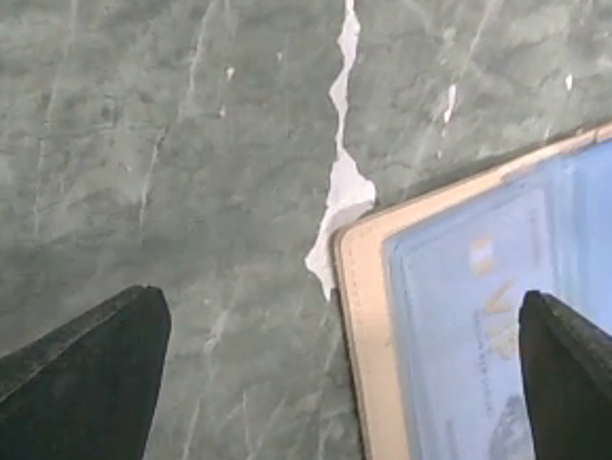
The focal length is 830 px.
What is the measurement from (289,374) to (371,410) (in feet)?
0.106

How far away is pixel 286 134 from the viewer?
0.670 ft

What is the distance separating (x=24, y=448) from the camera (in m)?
0.090

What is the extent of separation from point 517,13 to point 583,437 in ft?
0.516

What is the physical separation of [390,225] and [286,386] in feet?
0.169

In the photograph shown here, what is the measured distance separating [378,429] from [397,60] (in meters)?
0.106

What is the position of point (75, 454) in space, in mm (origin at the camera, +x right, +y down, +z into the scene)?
(-28, 28, 106)

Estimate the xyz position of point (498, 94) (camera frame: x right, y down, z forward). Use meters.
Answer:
(0.056, -0.039, 0.237)

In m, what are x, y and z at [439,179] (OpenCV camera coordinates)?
(0.038, -0.014, 0.234)

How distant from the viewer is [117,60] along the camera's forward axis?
178mm

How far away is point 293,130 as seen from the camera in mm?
205

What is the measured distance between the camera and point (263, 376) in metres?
0.219

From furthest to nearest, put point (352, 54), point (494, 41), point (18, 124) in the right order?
point (494, 41)
point (352, 54)
point (18, 124)

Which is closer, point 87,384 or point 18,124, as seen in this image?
point 87,384

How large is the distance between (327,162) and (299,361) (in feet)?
0.177

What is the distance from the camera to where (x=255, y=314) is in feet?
0.698

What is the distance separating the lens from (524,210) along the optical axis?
9.89 inches

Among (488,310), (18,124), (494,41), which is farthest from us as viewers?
(488,310)

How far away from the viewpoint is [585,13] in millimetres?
248

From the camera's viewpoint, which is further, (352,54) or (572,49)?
(572,49)

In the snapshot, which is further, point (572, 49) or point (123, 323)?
point (572, 49)

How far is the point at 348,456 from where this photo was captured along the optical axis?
242mm

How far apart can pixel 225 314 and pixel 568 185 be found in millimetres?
119
